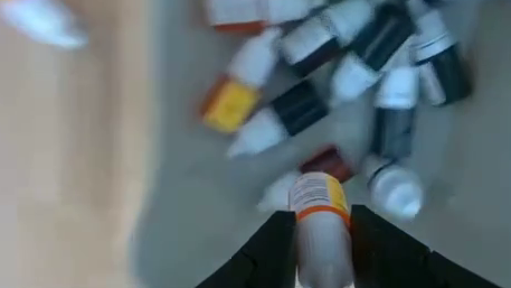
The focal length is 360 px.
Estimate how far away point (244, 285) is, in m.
0.06
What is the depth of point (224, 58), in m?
0.17
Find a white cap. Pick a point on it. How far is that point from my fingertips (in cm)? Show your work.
Where the fingertips would meet: pixel (322, 218), depth ≈ 10.9 cm
White cap: pixel (254, 62), depth ≈ 15.2 cm
Forward = object depth - fingertip depth = 15.2 - 10.9 = 4.3 cm
Right of the fingertips ≈ -2.4 cm
Down from the fingertips ≈ -5.8 cm
Distance = √(forward² + right² + down²) = √(4.3² + (-2.4)² + (-5.8)²) = 7.6 cm
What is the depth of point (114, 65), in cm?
16.7
